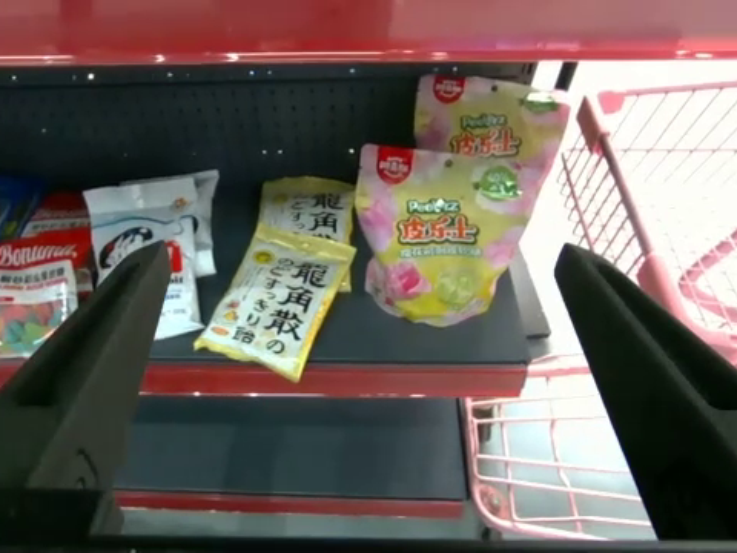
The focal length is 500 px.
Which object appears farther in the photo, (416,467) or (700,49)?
(416,467)

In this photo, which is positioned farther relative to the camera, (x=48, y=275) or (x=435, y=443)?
(x=435, y=443)

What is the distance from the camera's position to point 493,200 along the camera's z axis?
48.9 cm

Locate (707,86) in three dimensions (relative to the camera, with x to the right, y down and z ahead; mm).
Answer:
(327, -185, 526)

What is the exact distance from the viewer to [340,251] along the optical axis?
0.630 meters

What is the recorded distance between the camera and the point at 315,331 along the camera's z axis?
55.9cm

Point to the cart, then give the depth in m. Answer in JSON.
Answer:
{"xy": [716, 86], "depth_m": 0.525}

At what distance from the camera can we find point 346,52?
0.818ft

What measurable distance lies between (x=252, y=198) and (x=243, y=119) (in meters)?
0.114

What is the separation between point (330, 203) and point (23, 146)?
0.427m

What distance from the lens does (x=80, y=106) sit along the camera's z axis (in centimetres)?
60.9

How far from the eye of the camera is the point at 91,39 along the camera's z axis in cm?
23.9

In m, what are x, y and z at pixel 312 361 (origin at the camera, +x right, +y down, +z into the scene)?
(-0.064, 0.096, 0.562)

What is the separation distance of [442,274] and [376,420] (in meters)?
0.462

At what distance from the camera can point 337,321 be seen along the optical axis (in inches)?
23.47

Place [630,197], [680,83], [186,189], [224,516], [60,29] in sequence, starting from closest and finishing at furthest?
[60,29], [630,197], [680,83], [186,189], [224,516]

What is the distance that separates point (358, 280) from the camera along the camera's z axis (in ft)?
2.080

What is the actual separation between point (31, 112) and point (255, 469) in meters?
0.645
